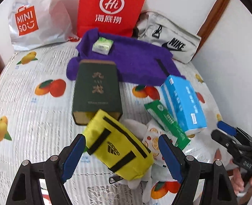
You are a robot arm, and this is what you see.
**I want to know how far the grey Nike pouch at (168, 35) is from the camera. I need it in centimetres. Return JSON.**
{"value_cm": 38.2}

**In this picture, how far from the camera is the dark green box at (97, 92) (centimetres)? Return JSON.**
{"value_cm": 17.2}

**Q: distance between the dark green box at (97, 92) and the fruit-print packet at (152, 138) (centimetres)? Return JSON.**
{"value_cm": 12.2}

